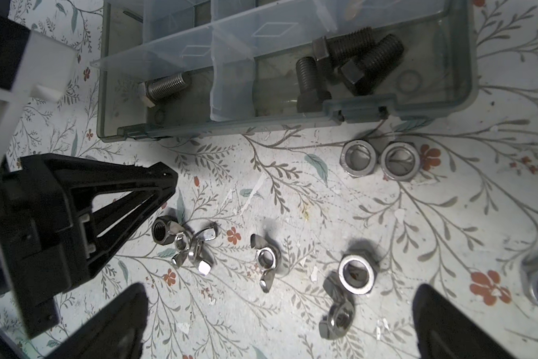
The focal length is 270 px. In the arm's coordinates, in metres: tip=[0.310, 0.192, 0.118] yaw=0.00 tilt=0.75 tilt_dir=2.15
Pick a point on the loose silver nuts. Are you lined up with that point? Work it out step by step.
Loose silver nuts: at (356, 158)
Spot straight below the gripper: (347, 241)
Offset right in the image ≈ 0.011 m
Offset up in the image ≈ 0.054 m
Image right, in the arm's axes = (cos(yaw), sin(yaw)) = (cos(0.00), sin(0.00)) = (1.000, 0.000)
Image up, in the arm's axes = (-sin(yaw), cos(yaw)) = (0.000, 1.000)
Move = offset right × image right + offset up × image up = 0.011 × (1.000, 0.000) + 0.054 × (0.000, 1.000) = (0.011, 0.054) m
Goal = tip + move = (0.310, 0.192) + (0.011, 0.054) = (0.321, 0.246) m
Distance to move = √(0.011² + 0.054²) = 0.055 m
Lined up (within 0.02 m)? 0.055 ≥ 0.02, so no
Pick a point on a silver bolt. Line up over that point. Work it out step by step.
Silver bolt: at (164, 85)
Spot straight below the gripper: (347, 241)
Offset right in the image ≈ -0.168 m
Offset up in the image ≈ 0.129 m
Image right, in the arm's axes = (cos(yaw), sin(yaw)) = (cos(0.00), sin(0.00)) = (1.000, 0.000)
Image up, in the arm's axes = (-sin(yaw), cos(yaw)) = (0.000, 1.000)
Move = offset right × image right + offset up × image up = -0.168 × (1.000, 0.000) + 0.129 × (0.000, 1.000) = (-0.168, 0.129) m
Goal = tip + move = (0.310, 0.192) + (-0.168, 0.129) = (0.142, 0.321) m
Distance to move = √((-0.168)² + 0.129²) = 0.212 m
Lined up before the move (within 0.02 m)? 0.212 ≥ 0.02, so no
